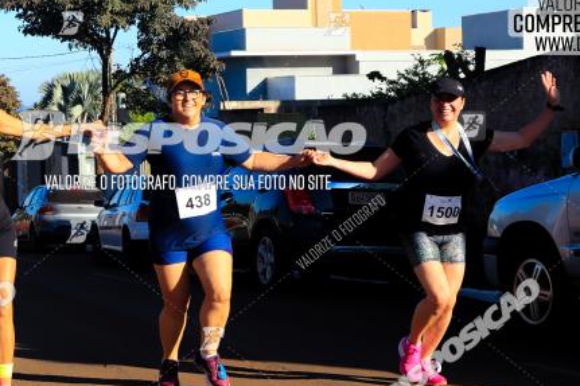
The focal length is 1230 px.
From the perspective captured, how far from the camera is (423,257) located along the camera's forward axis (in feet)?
25.3

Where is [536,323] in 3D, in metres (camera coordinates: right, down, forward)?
(1.99, 1.05, 10.12)

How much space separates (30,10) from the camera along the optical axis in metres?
35.5

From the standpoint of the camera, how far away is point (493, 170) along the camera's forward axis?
20102mm

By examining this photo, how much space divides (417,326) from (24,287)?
9.04m

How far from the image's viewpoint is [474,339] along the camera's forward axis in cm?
1007

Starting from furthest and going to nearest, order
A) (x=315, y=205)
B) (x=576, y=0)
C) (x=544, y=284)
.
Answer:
1. (x=576, y=0)
2. (x=315, y=205)
3. (x=544, y=284)

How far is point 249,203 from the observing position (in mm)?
14213

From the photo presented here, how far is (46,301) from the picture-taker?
1367 centimetres

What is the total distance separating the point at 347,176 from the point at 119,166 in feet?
20.3

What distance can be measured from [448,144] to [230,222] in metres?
7.10

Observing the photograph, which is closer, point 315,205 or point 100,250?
point 315,205

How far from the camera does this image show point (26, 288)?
51.2ft

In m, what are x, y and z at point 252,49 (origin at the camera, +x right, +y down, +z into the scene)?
(-1.69, -6.46, 54.96)

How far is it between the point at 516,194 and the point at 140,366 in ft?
11.9

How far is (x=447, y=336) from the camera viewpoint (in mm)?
10384

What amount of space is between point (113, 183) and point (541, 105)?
6940 mm

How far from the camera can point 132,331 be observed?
10.9 meters

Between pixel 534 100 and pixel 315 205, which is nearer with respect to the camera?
pixel 315 205

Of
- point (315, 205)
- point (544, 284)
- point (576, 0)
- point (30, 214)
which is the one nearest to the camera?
point (544, 284)

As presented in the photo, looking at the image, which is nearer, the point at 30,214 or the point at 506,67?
the point at 506,67

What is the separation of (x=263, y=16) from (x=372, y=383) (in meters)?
55.3

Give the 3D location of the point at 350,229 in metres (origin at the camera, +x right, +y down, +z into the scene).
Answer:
(0.63, 0.38, 12.99)
